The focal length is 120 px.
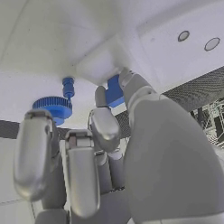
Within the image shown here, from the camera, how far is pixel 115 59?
0.402 ft

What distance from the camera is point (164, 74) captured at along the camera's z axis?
16.6 centimetres

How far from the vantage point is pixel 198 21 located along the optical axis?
3.34 inches

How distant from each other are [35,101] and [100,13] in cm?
13.6

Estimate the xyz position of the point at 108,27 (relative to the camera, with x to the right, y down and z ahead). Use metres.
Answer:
(-0.004, -0.057, 0.096)

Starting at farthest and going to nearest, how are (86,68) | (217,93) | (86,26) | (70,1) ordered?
(217,93) > (86,68) > (86,26) > (70,1)

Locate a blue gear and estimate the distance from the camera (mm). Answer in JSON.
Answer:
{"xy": [57, 108], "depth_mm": 172}

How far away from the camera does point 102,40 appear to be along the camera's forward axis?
106 millimetres

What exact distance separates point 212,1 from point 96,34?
10.8 cm

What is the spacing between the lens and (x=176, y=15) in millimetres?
83

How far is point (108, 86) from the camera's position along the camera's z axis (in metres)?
0.145

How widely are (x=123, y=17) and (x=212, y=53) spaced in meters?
0.141

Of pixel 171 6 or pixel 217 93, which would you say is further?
pixel 217 93

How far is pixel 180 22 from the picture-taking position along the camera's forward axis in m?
0.088

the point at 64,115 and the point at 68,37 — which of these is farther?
the point at 64,115

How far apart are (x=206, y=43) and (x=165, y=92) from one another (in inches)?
5.04

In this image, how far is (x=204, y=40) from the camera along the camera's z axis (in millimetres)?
106

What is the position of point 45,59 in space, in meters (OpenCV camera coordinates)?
(-0.065, -0.040, 0.108)
